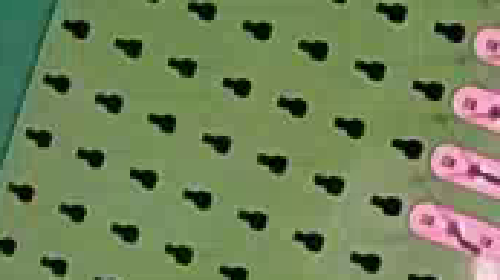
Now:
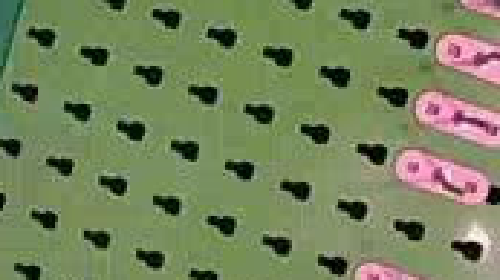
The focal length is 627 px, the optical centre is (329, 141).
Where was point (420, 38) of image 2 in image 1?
[435, 90]
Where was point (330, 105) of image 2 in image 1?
[344, 156]
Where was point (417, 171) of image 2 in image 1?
[431, 225]
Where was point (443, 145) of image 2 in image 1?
[458, 199]
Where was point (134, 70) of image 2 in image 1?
[148, 118]
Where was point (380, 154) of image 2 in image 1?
[394, 206]
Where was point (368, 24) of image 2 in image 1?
[383, 76]
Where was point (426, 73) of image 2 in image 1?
[440, 124]
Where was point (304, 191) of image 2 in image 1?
[317, 243]
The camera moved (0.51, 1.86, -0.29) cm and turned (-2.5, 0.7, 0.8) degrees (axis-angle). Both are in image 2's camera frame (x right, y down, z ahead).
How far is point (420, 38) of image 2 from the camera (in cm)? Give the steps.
Match in image 1: (435, 90)
Lens distortion: small
Corrected for the turn = (435, 90) rotated by (2.5, -0.7, -0.8) degrees = (427, 61)
Disparity in y = 61 - 38 = 23 px
Pixels from centre = 61 - 141 = -80 px
Depth = (focal length * move down - pixels from centre * move ahead) / disparity = (627 * 1.86 - (-80) * (-0.29)) / 23 = (1166.22 - 23.2) / 23 = 1143.02 / 23 = 49.7 cm
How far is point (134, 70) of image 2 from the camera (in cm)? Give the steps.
Match in image 1: (148, 118)
Lens distortion: small
Corrected for the turn = (148, 118) rotated by (2.5, -0.7, -0.8) degrees = (139, 93)
Disparity in y = 93 - 70 = 23 px
Pixels from centre = 93 - 141 = -48 px
Depth = (focal length * move down - pixels from centre * move ahead) / disparity = (627 * 1.86 - (-48) * (-0.29)) / 23 = (1166.22 - 13.92) / 23 = 1152.3 / 23 = 50.1 cm
